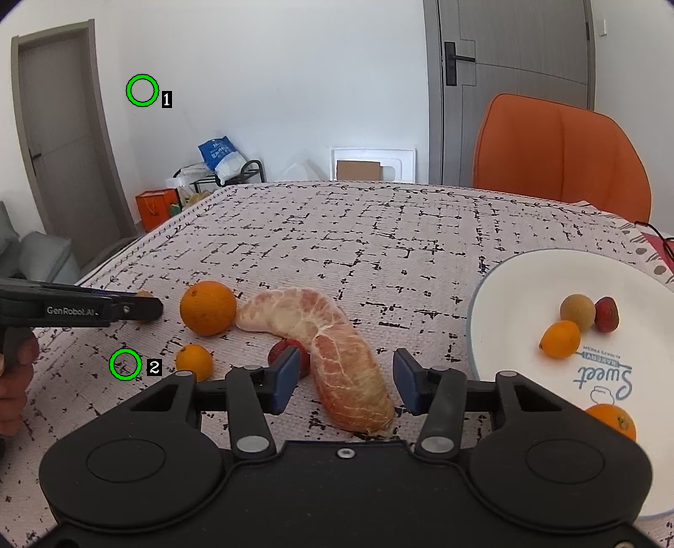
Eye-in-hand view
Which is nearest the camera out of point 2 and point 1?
Point 2
